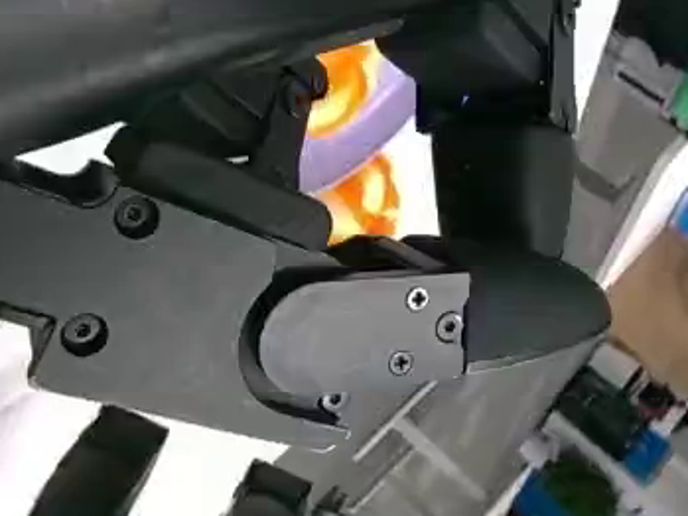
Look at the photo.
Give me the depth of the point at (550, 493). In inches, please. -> around 201.9 in
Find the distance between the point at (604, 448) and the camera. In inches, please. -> around 201.4 in
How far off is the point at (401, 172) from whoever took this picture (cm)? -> around 53.6 cm
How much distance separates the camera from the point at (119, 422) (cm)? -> around 25.2 cm
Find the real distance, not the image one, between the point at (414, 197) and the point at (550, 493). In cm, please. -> around 500.5 cm
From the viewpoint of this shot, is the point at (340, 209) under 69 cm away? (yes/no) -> yes
